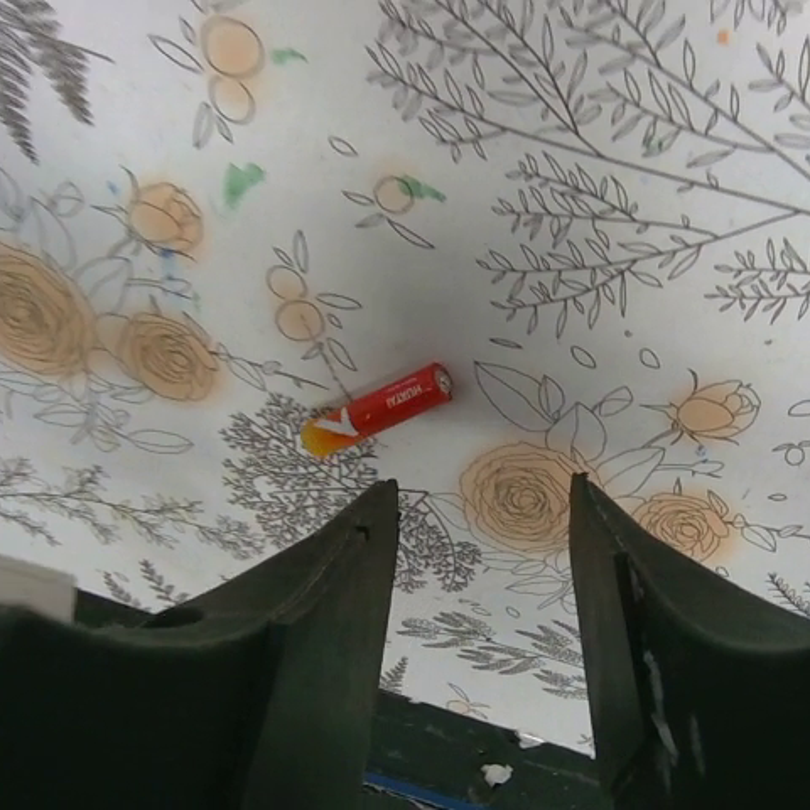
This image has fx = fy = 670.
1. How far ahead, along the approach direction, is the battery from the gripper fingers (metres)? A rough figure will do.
0.03
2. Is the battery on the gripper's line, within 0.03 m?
yes
